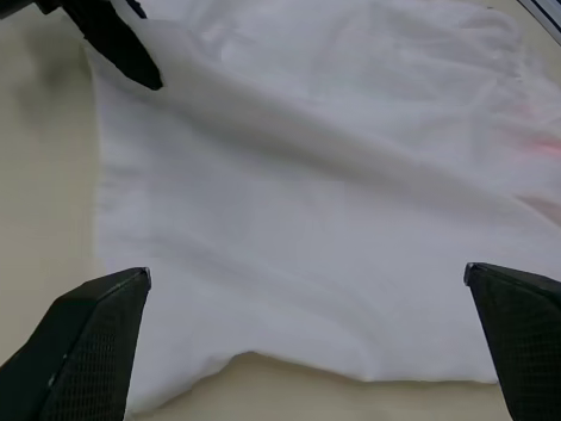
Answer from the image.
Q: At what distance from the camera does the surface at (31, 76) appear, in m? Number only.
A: 0.278
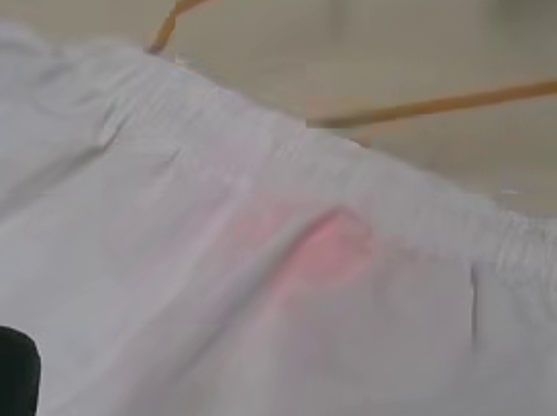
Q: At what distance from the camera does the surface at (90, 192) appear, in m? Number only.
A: 0.277
